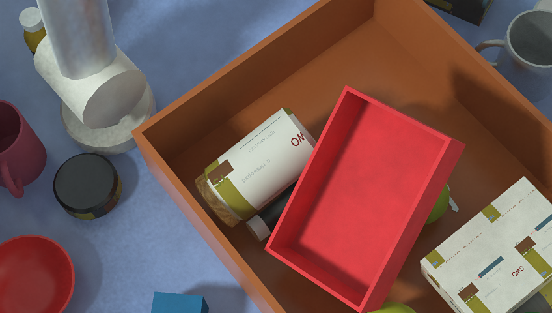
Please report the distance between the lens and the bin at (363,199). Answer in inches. 38.5
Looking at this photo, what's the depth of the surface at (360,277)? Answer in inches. 38.2
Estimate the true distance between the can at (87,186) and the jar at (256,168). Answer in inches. 9.4
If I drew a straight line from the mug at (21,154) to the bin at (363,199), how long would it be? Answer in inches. 17.3
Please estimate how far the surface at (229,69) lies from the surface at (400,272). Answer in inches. 13.2
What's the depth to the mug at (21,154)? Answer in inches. 41.7
